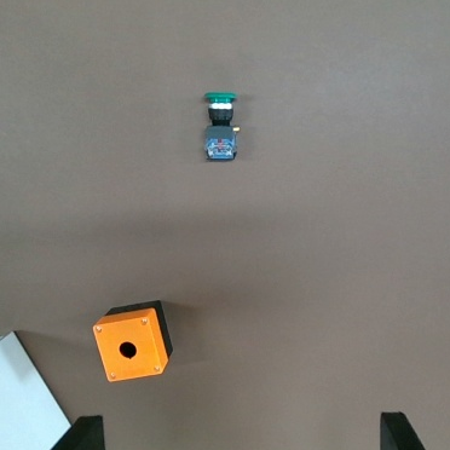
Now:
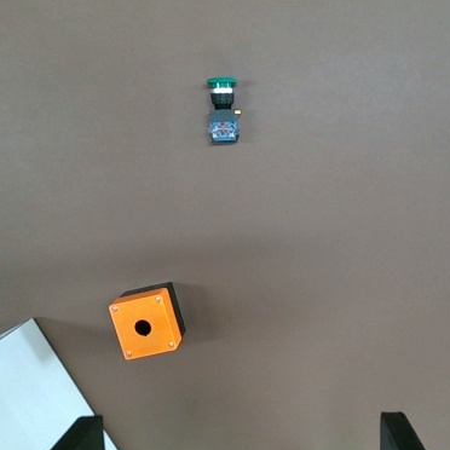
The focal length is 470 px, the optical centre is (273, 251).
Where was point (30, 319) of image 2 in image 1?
[10, 333]
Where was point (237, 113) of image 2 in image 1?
[236, 130]
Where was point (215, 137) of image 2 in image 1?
[212, 154]
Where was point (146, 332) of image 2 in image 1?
[131, 354]
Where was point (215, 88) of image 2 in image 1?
[214, 104]
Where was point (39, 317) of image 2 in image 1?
[20, 330]
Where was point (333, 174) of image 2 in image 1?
[333, 198]
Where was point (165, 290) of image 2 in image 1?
[152, 311]
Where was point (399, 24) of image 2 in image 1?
[410, 45]
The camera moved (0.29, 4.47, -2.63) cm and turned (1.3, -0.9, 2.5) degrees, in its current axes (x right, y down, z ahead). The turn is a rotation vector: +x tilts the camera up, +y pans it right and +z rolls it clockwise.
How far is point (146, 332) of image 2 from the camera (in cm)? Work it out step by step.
In image 1: (131, 354)
Lens distortion: small
Corrected for the turn = (131, 354) rotated by (-1.3, 0.9, -2.5) degrees = (143, 371)
Disparity in y = 371 - 332 = 39 px
Pixels from centre = 371 - 251 = 120 px
Depth = (focal length × move down - pixels from centre × move ahead) / disparity = (470 × 4.47 - 120 × (-2.63)) / 39 = (2100.9 - (-315.6)) / 39 = 2416.5 / 39 = 62.0 cm
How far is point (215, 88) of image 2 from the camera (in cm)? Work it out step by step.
In image 1: (214, 104)
Lens distortion: small
Corrected for the turn = (214, 104) rotated by (-1.3, 0.9, -2.5) degrees = (216, 118)
Disparity in y = 118 - 88 = 30 px
Pixels from centre = 118 - 251 = -133 px
Depth = (focal length × move down - pixels from centre × move ahead) / disparity = (470 × 4.47 - (-133) × (-2.63)) / 30 = (2100.9 - 349.79) / 30 = 1751.11 / 30 = 58.4 cm
